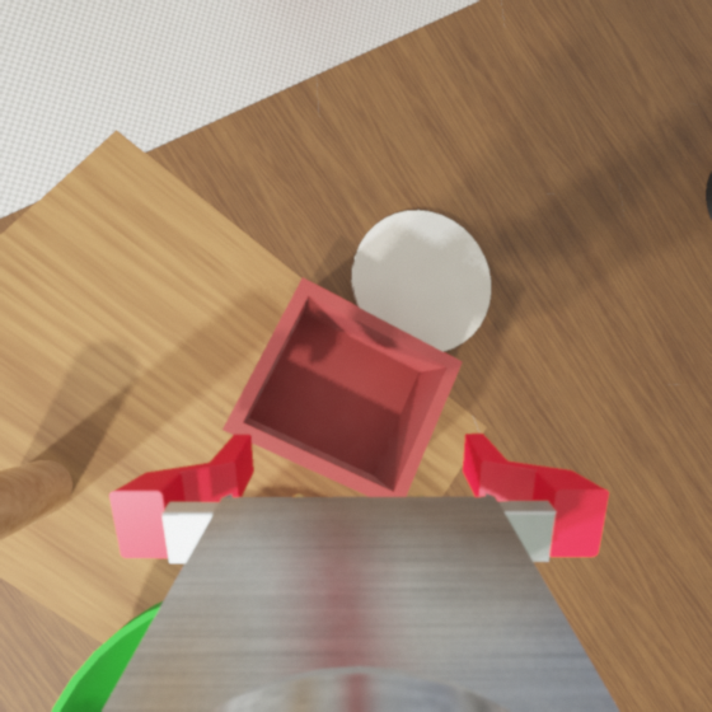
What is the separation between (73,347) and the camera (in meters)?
0.21

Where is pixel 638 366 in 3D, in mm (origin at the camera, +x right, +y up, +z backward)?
(213, -8, -288)

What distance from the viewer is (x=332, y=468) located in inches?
7.47

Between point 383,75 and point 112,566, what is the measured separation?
1.149 feet

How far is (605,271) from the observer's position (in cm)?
29.1

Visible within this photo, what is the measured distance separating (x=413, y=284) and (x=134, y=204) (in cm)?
17.7

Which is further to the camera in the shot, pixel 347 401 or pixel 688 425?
pixel 688 425

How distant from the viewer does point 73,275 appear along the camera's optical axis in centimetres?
21.6

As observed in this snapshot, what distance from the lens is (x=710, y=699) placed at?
27.1 centimetres

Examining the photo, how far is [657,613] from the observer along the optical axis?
0.884 feet

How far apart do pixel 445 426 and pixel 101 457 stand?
0.666 ft

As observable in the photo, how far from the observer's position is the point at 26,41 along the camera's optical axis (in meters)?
0.87

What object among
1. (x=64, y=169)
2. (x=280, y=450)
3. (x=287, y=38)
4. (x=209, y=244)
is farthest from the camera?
(x=287, y=38)

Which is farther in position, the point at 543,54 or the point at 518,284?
the point at 543,54

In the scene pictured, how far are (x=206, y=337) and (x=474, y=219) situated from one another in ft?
0.65

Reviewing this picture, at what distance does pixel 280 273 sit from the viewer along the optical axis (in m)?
0.24

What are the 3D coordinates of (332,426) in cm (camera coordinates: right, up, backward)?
(-1.4, -4.3, -23.4)
